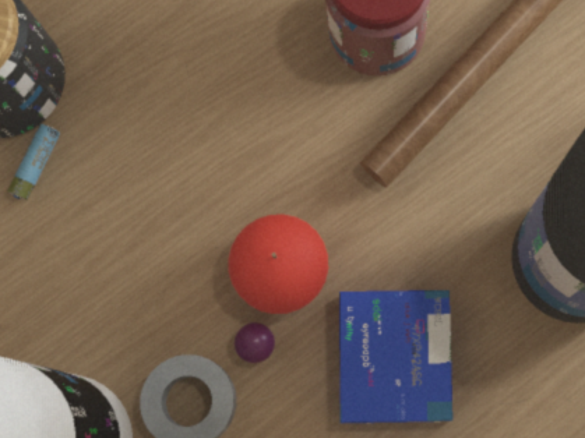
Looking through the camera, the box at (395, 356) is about 77.5 centimeters away.
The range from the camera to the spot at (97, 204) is 83.4 centimeters.
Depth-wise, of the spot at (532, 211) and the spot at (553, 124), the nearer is the spot at (532, 211).
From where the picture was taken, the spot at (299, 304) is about 77.5 centimeters away.
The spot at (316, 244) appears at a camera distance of 77.2 centimeters.
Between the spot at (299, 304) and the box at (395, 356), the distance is 6.9 centimeters.
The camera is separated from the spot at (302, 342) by 80.8 centimeters.
